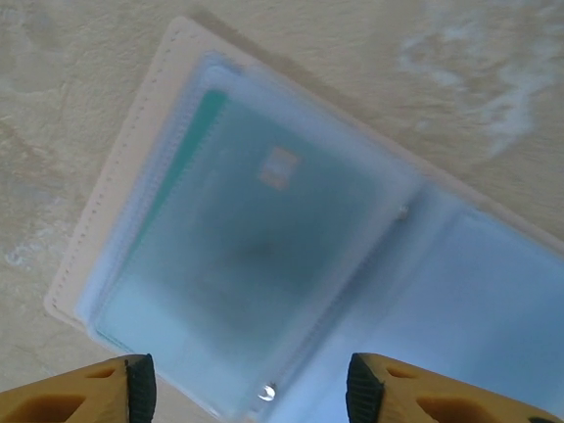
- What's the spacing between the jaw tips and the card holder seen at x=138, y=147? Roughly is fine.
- 3 in from the fingertips.
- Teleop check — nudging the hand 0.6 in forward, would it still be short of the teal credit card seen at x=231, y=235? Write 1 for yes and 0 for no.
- 1
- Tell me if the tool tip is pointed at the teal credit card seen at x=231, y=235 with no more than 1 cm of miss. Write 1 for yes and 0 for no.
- 0
